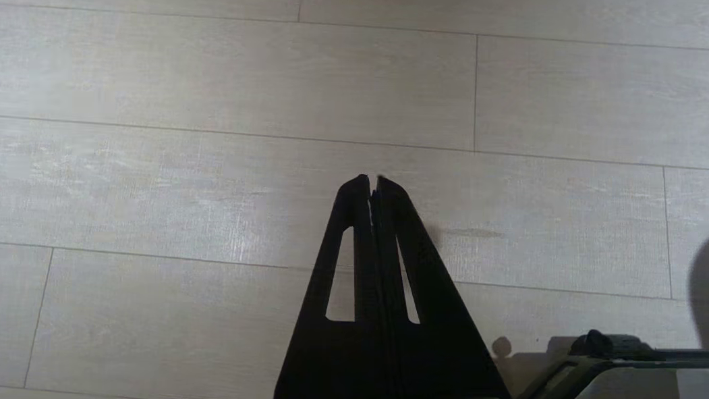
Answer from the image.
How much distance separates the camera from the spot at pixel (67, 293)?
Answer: ~613mm.
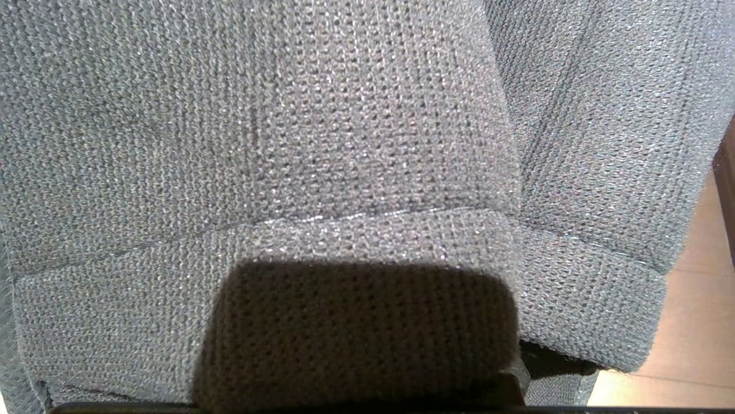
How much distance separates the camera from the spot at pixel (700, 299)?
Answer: ~677mm.
